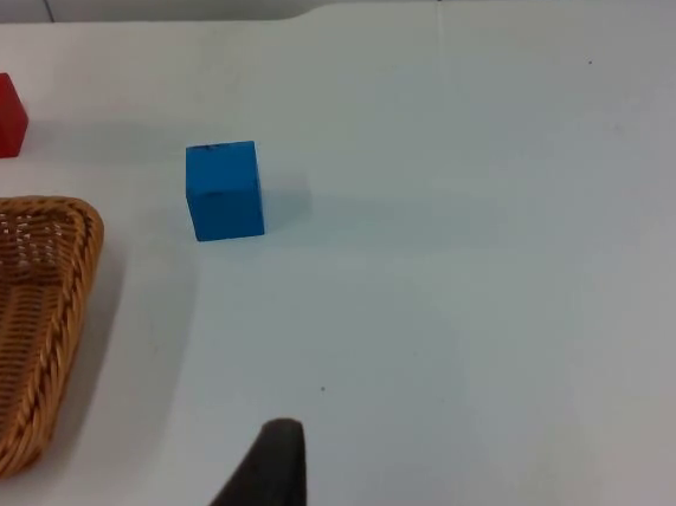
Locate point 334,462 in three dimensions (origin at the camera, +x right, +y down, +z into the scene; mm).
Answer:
(-2, 120, 409)

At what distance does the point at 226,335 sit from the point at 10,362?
132 millimetres

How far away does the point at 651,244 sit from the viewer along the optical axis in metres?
0.513

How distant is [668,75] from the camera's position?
0.644m

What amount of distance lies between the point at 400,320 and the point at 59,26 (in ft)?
1.599

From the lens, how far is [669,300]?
0.479 meters

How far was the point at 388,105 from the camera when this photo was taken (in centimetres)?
63.0

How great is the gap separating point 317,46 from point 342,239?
25.1 cm

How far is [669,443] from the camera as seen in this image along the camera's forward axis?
16.17 inches

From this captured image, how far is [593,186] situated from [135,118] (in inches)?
14.98

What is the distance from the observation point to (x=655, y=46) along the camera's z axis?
0.674 m

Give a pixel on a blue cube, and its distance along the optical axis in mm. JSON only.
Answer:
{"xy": [223, 190], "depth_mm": 493}

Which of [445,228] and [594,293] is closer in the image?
[594,293]

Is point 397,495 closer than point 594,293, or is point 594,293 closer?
point 397,495

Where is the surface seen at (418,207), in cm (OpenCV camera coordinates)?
(6.1, -3.4, 54.5)

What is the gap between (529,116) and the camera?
0.613 metres

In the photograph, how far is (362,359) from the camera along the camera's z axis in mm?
455

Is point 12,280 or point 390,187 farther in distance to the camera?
point 390,187
